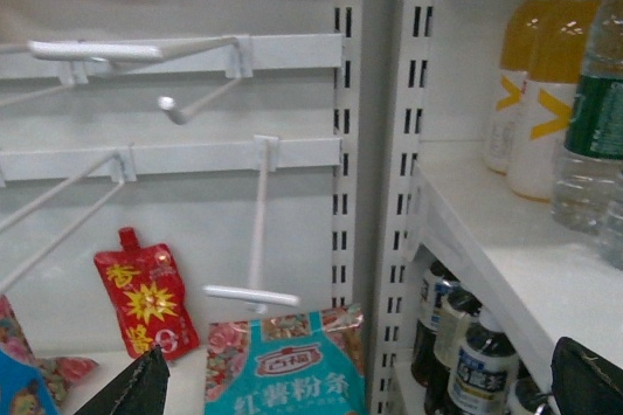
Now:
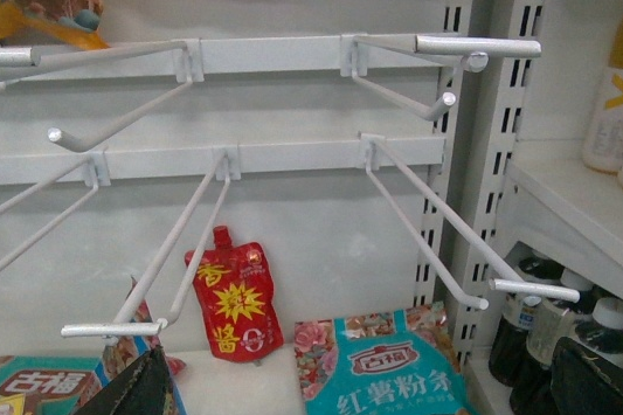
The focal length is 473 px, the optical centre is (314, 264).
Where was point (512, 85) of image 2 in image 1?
[411, 86]
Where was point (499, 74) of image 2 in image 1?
[397, 74]
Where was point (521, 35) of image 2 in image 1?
[415, 36]
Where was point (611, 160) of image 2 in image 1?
[504, 161]
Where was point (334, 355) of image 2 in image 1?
[244, 357]
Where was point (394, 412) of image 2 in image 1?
[284, 414]
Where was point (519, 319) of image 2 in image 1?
[431, 321]
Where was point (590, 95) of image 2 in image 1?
[491, 97]
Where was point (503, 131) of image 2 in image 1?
[406, 132]
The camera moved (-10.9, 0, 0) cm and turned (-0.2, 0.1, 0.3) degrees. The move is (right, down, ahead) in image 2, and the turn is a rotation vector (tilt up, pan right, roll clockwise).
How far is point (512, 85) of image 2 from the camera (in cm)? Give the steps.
In image 1: (411, 86)
Lens distortion: small
Corrected for the turn = (411, 86) rotated by (0.2, -0.1, -0.3) degrees = (409, 84)
Disparity in x = 409 − 512 = -103 px
Pixels from centre = 409 − 314 = 95 px
Depth = (focal length × move right − pixels from centre × move ahead) / disparity = (473 × (-10.9) − 95 × 0) / (-103) = (-5155.7 − 0) / (-103) = -5155.7 / (-103) = 50.1 cm
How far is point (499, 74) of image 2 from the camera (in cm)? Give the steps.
In image 1: (397, 74)
Lens distortion: small
Corrected for the turn = (397, 74) rotated by (0.2, -0.1, -0.3) degrees = (395, 72)
Disparity in x = 395 − 499 = -104 px
Pixels from centre = 395 − 314 = 81 px
Depth = (focal length × move right − pixels from centre × move ahead) / disparity = (473 × (-10.9) − 81 × 0) / (-104) = (-5155.7 − 0) / (-104) = -5155.7 / (-104) = 49.6 cm
